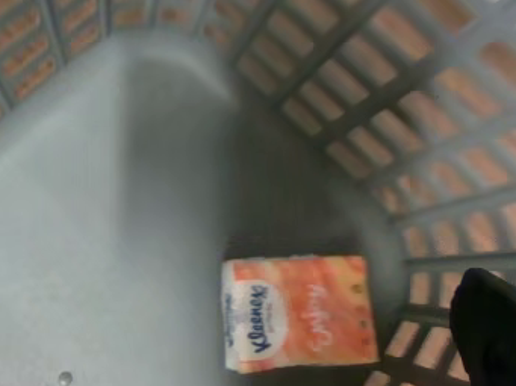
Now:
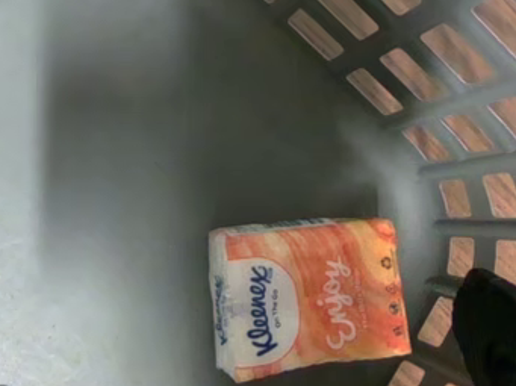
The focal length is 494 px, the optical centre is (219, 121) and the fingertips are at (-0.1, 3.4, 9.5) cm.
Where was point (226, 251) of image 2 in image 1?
[234, 274]
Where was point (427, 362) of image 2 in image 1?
[391, 370]
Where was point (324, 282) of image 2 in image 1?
[308, 300]
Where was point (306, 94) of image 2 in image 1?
[301, 162]
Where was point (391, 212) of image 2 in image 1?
[367, 253]
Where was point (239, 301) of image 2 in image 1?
[242, 311]
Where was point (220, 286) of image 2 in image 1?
[228, 302]
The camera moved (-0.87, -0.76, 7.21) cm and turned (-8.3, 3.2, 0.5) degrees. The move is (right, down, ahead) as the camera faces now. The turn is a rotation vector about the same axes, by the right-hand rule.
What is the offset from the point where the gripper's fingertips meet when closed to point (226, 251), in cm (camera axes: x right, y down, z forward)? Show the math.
Same point in image 1: (234, 274)
Lens distortion: small
Corrected for the turn = (234, 274) rotated by (8.3, -3.2, -0.5) degrees = (207, 198)
Shift in y = 198 − 251 = -53 px
Pixels from centre = 198 − 121 = 77 px
Depth = (focal length × move down − pixels from centre × move ahead) / shift = (494 × (-0.76) − 77 × 7.21) / (-53) = (-375.44 − 555.17) / (-53) = -930.61 / (-53) = 17.6 cm
Right of the camera = (x − centre x) × depth / focal length = (226 − 219) × 17.6 / 494 = 0.2 cm
Down from the camera = (y − centre y) × depth / focal length = (251 − 121) × 17.6 / 494 = 4.6 cm
Offset = (right, down, depth) − fingertips = (0.2, 4.6, 17.6) − (-0.1, 3.4, 9.5) = (0.3, 1.2, 8.1) cm
Between the fingers? no
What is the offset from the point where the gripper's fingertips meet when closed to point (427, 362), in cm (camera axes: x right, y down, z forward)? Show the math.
Same point in image 1: (391, 370)
Lens distortion: small
Corrected for the turn = (391, 370) rotated by (8.3, -3.2, -0.5) degrees = (353, 281)
Shift in y = 281 − 362 = -81 px
Pixels from centre = 281 − 121 = 160 px
Depth = (focal length × move down − pixels from centre × move ahead) / shift = (494 × (-0.76) − 160 × 7.21) / (-81) = (-375.44 − 1153.6) / (-81) = -1529.04 / (-81) = 18.9 cm
Right of the camera ≈ 8.0 cm
Down from the camera ≈ 9.3 cm
Offset = (right, down, depth) − fingertips = (8.0, 9.3, 18.9) − (-0.1, 3.4, 9.5) = (8.1, 5.9, 9.4) cm
Between the fingers? no
